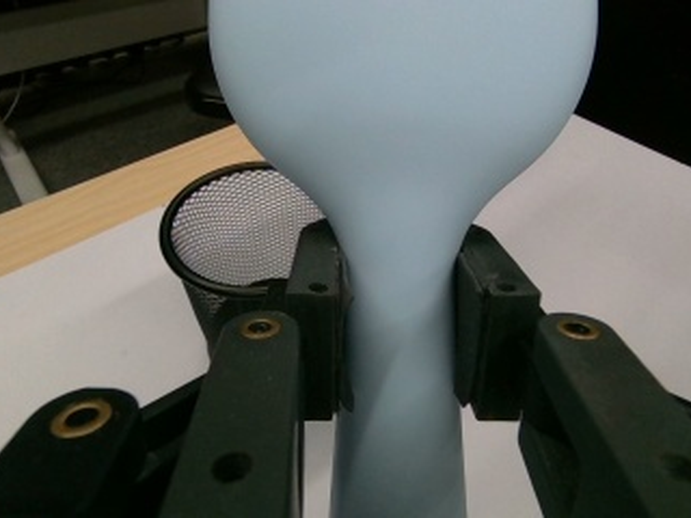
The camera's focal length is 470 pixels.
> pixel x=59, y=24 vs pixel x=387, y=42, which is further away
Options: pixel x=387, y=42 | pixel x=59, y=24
pixel x=59, y=24
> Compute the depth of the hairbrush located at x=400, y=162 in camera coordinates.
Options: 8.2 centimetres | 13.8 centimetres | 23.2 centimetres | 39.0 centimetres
8.2 centimetres
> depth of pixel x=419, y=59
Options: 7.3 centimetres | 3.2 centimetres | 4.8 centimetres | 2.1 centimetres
7.3 centimetres
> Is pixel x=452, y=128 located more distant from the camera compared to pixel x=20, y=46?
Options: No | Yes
No
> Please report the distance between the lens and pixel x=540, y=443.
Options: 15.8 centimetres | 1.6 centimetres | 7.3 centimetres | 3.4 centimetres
7.3 centimetres
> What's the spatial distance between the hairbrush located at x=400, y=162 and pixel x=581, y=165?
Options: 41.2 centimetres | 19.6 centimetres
41.2 centimetres
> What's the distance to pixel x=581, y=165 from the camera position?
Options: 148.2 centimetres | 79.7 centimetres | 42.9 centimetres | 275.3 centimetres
42.9 centimetres
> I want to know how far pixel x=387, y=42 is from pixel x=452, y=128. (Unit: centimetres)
1.7 centimetres
